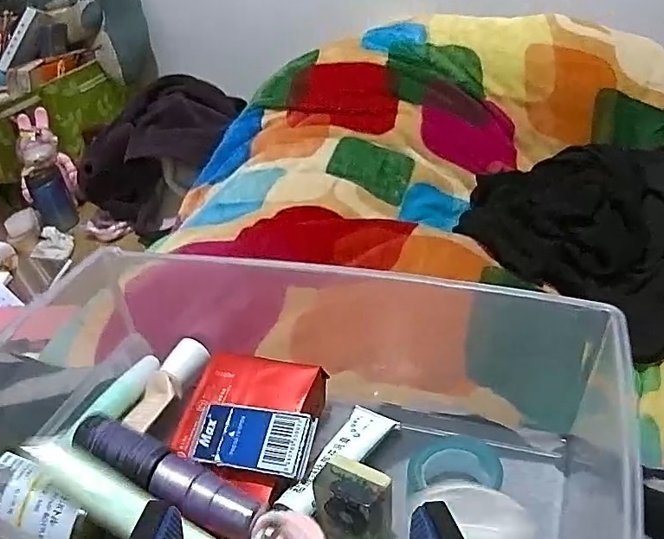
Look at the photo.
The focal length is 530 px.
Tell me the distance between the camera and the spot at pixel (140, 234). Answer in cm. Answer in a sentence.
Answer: The estimated depth of the spot at pixel (140, 234) from the camera is 96.7 centimeters.
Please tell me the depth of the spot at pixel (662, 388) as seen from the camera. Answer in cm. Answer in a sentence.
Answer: The spot at pixel (662, 388) lies at roughly 40.7 centimeters from the camera.
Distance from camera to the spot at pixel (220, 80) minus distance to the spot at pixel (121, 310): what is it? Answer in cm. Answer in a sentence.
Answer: The camera's distance to the spot at pixel (220, 80) is greater than its distance to the spot at pixel (121, 310) by 148.9 centimeters.
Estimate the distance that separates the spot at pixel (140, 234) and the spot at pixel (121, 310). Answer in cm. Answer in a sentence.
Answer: The straight-line distance between the spot at pixel (140, 234) and the spot at pixel (121, 310) is 72.7 centimeters.
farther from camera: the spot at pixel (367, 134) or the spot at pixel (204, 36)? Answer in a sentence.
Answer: Checking the spot at pixel (367, 134) against the spot at pixel (204, 36), the farther from the camera turns out to be the spot at pixel (204, 36).
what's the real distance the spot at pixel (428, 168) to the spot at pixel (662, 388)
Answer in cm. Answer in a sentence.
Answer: The 3D distance between the spot at pixel (428, 168) and the spot at pixel (662, 388) comes to 39.8 centimeters.
